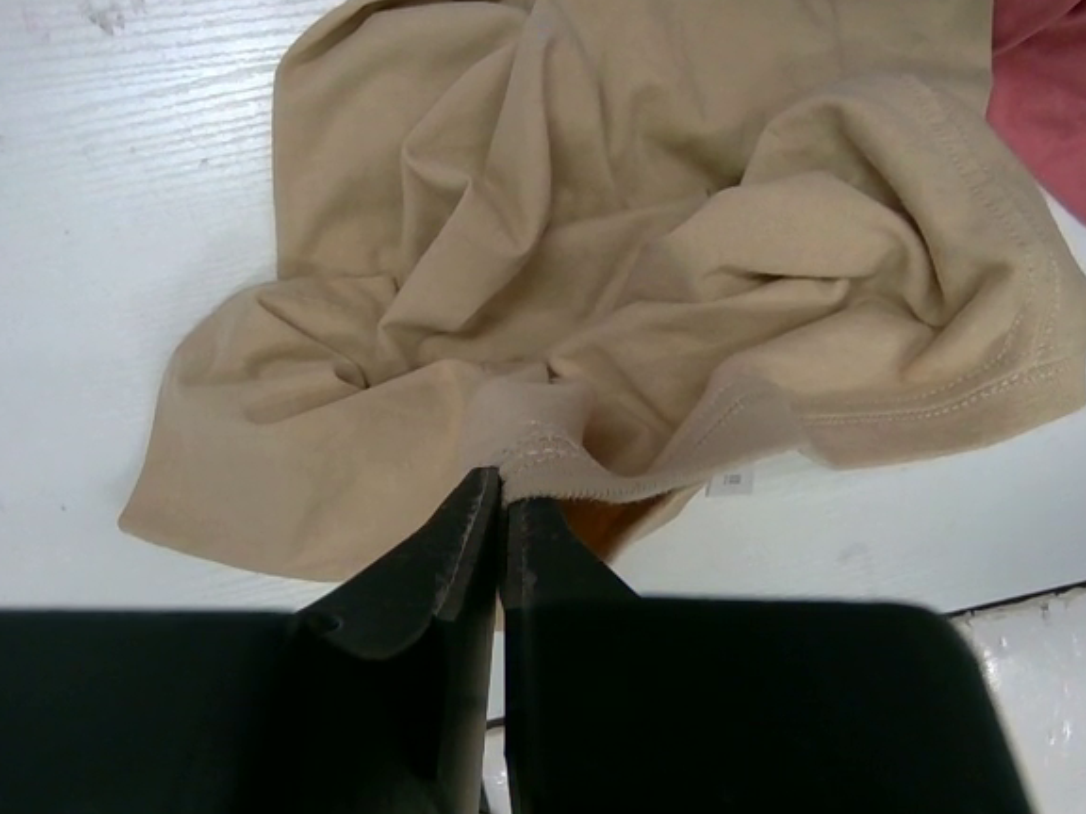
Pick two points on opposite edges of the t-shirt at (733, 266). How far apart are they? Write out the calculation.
Actual size ~ 27.4 cm
Endpoints: (278, 261), (1082, 270)
Size in the image = sqrt((1082 - 278)**2 + (270 - 261)**2) = 804 px
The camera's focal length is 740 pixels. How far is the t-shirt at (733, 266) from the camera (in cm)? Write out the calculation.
Distance from the camera = focal length * actual size / size in the image = 740 * 27.4 / 804 = 25.2 cm
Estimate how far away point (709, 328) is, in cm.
24.2
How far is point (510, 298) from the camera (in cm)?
27.8
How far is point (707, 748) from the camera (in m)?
0.031
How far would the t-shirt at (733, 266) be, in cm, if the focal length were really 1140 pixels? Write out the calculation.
Distance from the camera = focal length * actual size / size in the image = 1140 * 27.4 / 804 = 38.9 cm
